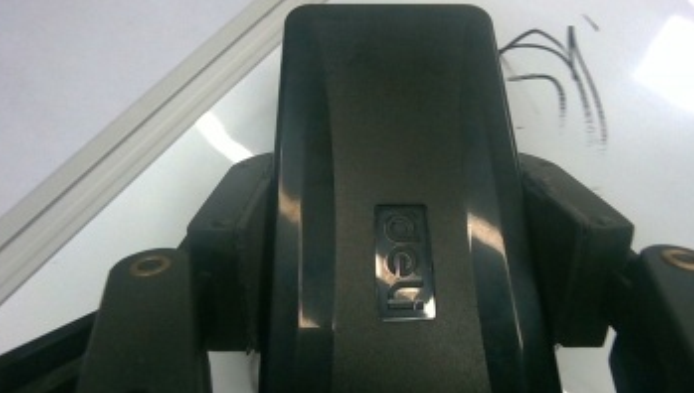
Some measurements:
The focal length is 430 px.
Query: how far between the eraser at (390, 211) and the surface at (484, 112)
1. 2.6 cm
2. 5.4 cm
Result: 1. 2.6 cm
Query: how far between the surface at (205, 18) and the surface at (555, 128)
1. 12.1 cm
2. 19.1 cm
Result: 1. 12.1 cm
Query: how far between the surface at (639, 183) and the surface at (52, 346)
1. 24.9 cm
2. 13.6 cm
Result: 2. 13.6 cm
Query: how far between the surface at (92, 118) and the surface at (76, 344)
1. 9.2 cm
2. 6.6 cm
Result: 1. 9.2 cm
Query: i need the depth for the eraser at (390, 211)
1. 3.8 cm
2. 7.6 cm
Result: 2. 7.6 cm
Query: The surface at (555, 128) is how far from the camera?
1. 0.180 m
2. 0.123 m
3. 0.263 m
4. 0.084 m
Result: 2. 0.123 m
